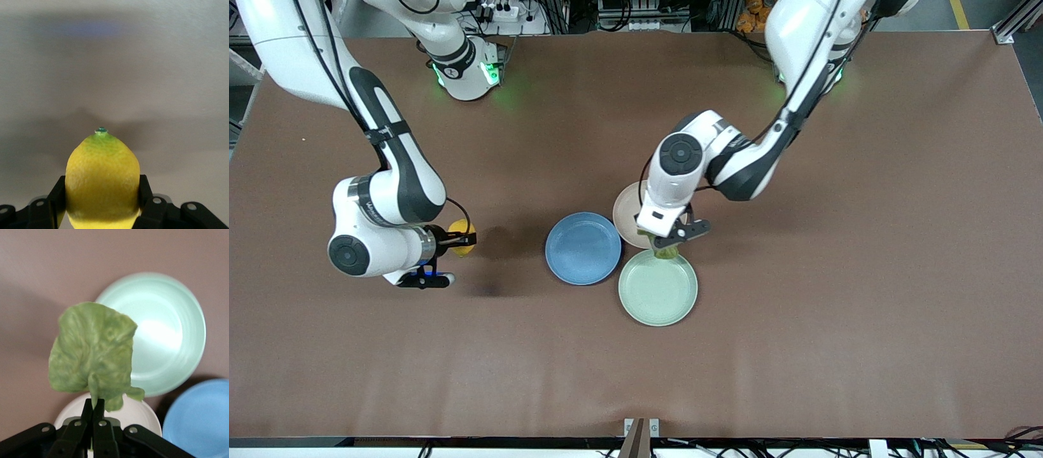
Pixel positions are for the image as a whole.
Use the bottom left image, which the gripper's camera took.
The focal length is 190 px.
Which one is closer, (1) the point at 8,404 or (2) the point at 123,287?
(2) the point at 123,287

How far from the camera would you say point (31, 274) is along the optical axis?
0.292 metres

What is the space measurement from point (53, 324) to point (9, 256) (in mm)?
125

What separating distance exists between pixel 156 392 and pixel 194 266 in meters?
0.223

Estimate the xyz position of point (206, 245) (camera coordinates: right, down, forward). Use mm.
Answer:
(153, -162, 313)

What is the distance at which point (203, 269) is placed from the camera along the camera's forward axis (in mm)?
319

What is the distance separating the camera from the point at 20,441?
95 mm

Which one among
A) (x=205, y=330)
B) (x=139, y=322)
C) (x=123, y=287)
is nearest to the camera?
(x=123, y=287)

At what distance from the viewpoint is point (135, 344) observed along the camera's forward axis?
0.317m

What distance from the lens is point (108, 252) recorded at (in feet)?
0.982

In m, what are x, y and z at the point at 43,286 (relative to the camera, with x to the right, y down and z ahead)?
(-0.117, -0.093, 0.297)

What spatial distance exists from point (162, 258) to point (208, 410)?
290mm

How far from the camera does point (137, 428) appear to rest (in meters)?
0.111

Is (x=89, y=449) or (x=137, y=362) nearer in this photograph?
(x=89, y=449)

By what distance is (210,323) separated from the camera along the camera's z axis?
0.334 meters

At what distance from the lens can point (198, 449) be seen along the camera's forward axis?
0.365 meters

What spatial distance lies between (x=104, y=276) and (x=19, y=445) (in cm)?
27.0
